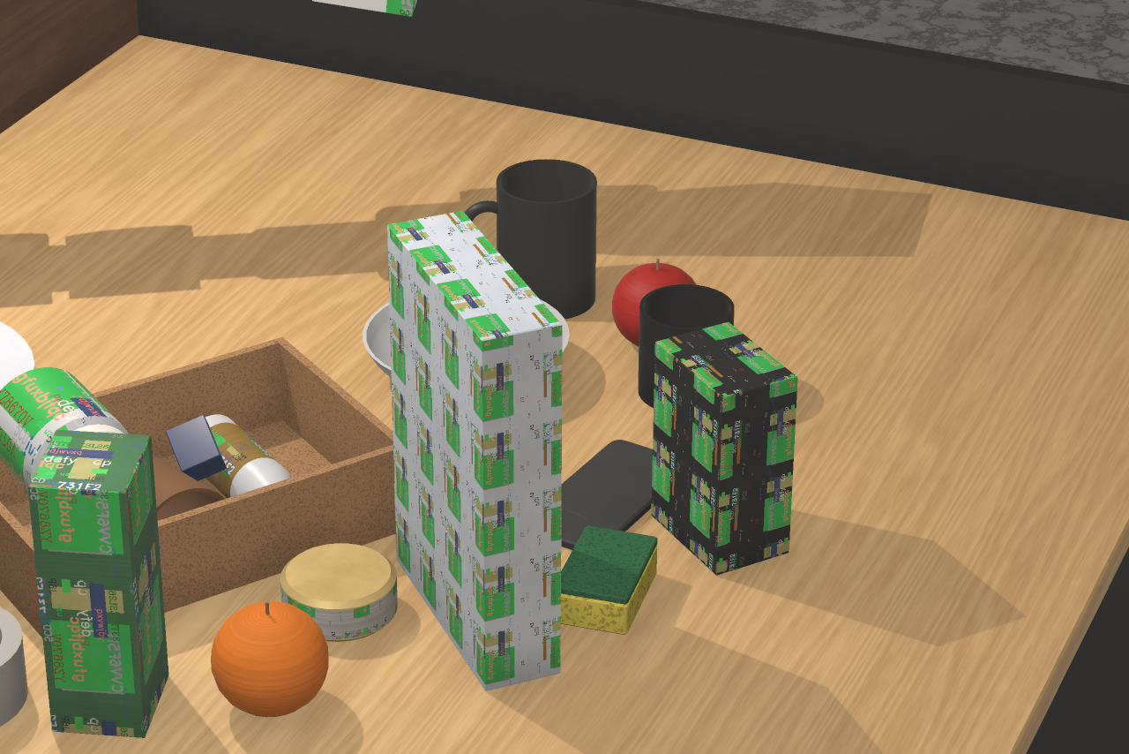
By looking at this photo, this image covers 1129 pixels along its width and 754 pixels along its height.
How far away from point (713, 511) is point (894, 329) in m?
0.42

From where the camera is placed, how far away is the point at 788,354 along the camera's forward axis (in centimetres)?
254.6

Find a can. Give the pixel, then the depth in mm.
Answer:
[342, 589], 2170 mm

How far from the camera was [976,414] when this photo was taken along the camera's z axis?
2460mm

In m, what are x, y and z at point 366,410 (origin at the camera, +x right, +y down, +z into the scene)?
(-0.153, 0.026, 2.312)

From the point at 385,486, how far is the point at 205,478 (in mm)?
172

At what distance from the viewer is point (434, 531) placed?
85.10 inches

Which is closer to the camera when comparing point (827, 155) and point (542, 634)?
point (542, 634)

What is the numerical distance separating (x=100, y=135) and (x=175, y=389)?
0.62 m

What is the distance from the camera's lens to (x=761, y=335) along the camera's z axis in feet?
8.44

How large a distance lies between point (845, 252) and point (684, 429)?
520mm

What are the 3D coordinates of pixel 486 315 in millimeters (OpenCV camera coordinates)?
(-52, -41, 2009)

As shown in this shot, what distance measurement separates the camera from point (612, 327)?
258.5 cm

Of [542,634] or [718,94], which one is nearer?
[542,634]

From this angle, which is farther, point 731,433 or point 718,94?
point 718,94

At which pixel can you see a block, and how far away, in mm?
(196, 448), 2273 mm

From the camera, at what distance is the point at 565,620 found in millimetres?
2189

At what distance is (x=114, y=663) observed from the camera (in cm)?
204.2

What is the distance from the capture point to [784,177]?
2842 millimetres
